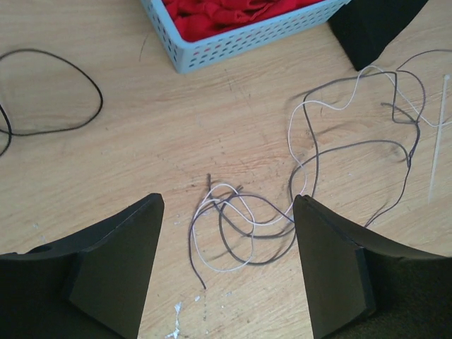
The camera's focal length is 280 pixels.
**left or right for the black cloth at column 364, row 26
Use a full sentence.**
With the gripper as reference, the black cloth at column 364, row 26 sits to the right.

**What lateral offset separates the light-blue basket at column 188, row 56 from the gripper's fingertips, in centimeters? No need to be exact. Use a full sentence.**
The lateral move that lines the hand up with the light-blue basket at column 188, row 56 is 4cm left.

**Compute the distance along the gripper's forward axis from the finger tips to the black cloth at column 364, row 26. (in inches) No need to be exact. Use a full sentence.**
The forward offset of the black cloth at column 364, row 26 from the gripper's fingertips along the approach axis is 15in.

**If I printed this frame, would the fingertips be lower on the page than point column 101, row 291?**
No.

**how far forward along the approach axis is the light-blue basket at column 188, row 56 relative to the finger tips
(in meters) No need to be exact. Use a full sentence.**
The remaining forward travel before the fingers are even with the light-blue basket at column 188, row 56 is 0.22m.

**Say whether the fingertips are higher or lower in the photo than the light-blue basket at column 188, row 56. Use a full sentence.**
The fingertips are lower in the photo.

